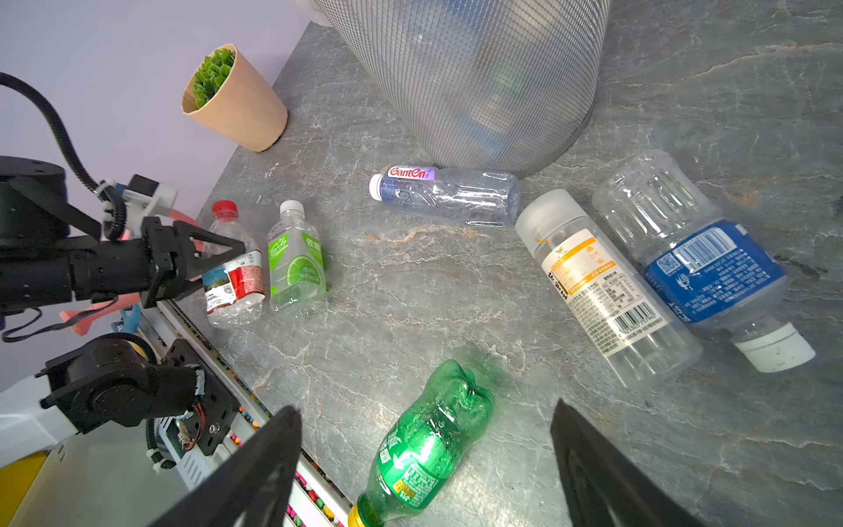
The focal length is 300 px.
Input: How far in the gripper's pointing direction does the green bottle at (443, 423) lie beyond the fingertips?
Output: Estimated 9.4 cm.
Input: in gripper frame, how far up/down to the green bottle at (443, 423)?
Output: Shift 13.6 cm down.
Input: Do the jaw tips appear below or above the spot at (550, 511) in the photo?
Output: The jaw tips appear above the spot at (550, 511) in the photo.
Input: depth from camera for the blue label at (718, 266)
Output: Its depth is about 19.6 cm.
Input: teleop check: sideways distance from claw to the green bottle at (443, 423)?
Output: Roughly 1.6 cm to the right.
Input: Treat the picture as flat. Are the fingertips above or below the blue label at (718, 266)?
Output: The fingertips appear below the blue label at (718, 266) in the picture.
